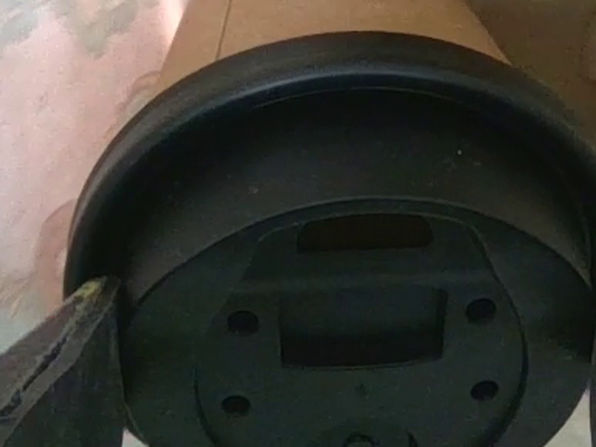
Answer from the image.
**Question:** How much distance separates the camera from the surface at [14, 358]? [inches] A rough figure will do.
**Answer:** Roughly 5in.

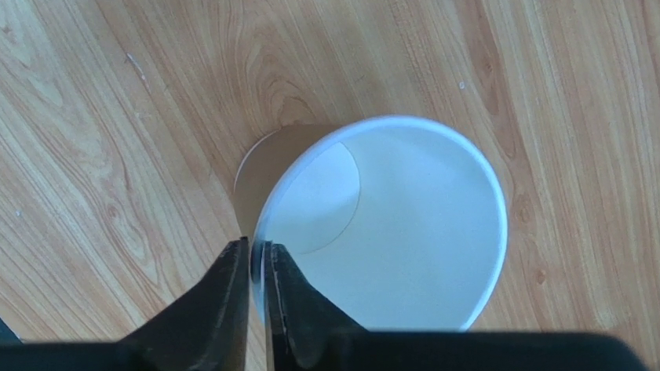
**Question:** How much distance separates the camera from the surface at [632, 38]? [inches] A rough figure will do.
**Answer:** Roughly 11in.

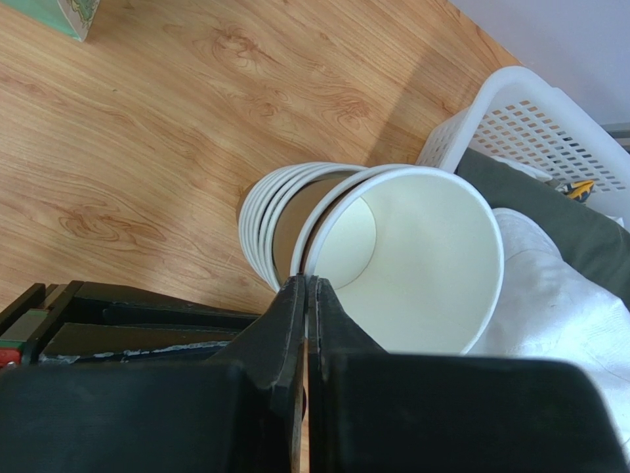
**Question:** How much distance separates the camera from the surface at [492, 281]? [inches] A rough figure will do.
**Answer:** Roughly 7in.

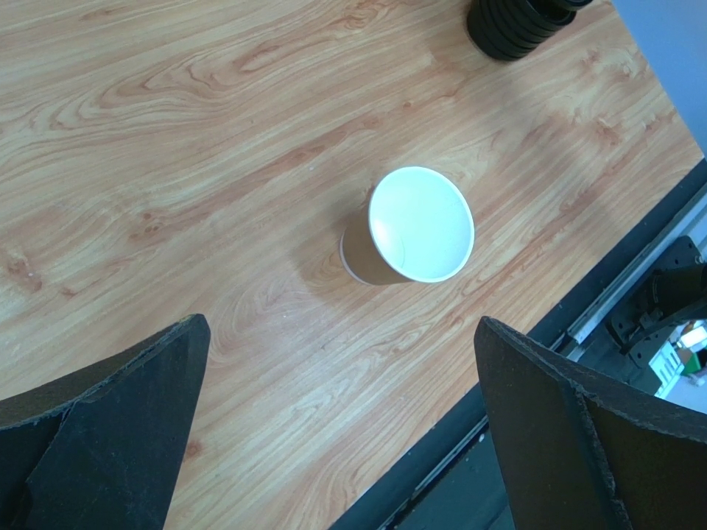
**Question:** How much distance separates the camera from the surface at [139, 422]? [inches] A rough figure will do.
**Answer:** Roughly 4in.

